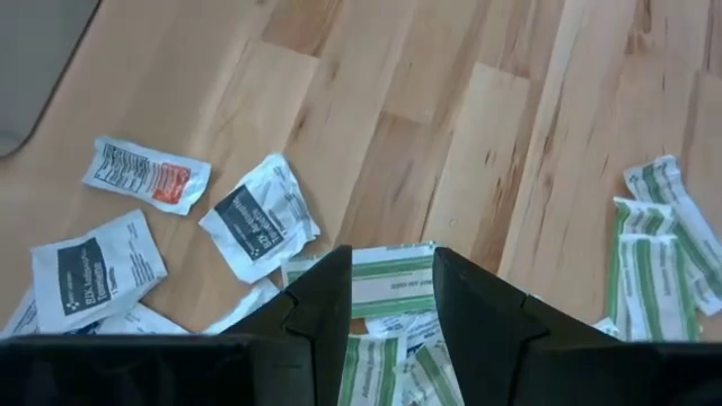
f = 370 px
| the green-white strip at (389, 283) distance from viewpoint | 19.0 cm. |
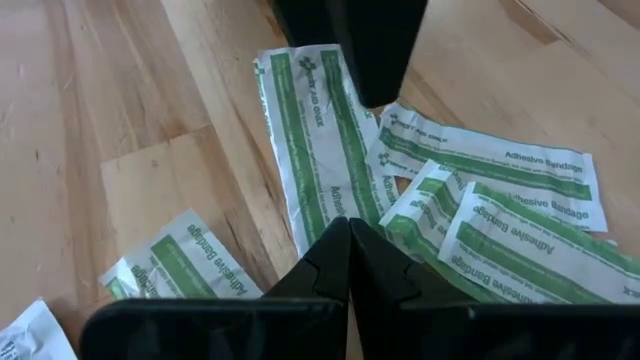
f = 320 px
| the green-white strip at (322, 200) distance from viewpoint | 10.8 cm. |
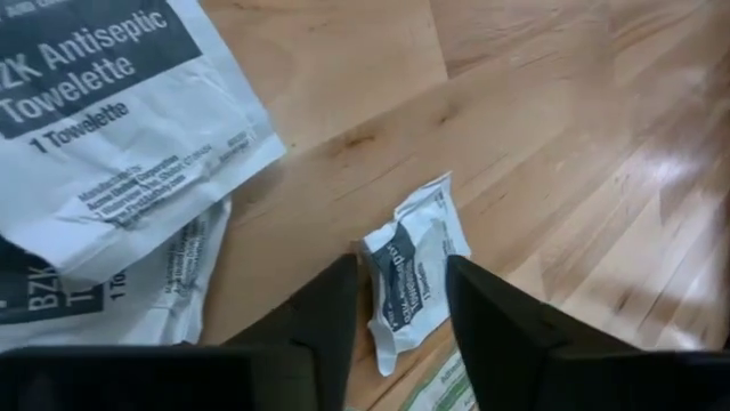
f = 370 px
| the point at (259, 225) distance from viewpoint | 9.2 cm. |
